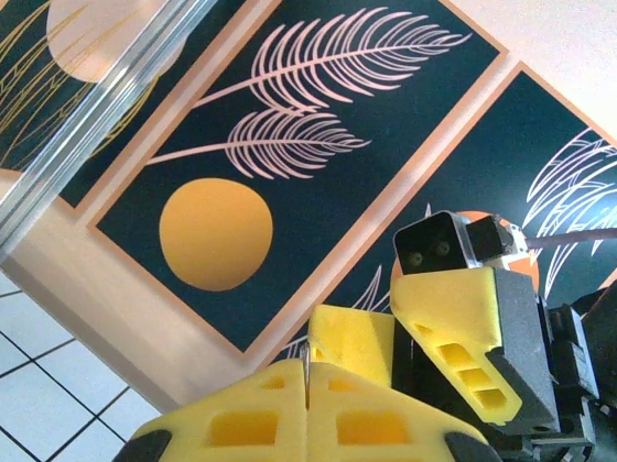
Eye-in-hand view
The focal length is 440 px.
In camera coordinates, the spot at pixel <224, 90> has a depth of 66.9 centimetres.
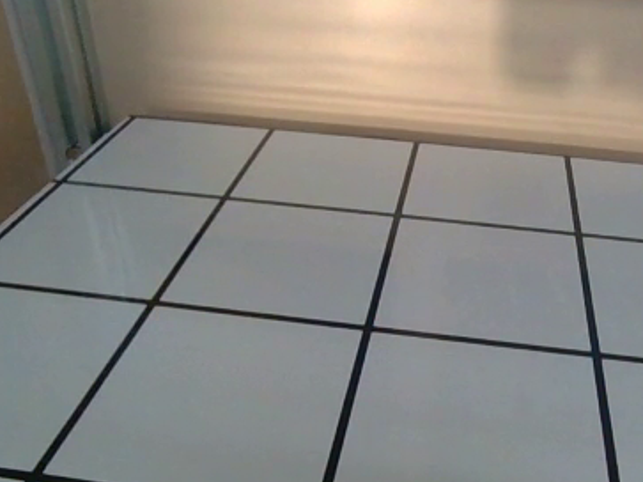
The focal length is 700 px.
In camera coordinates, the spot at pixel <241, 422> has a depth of 26.4 centimetres.
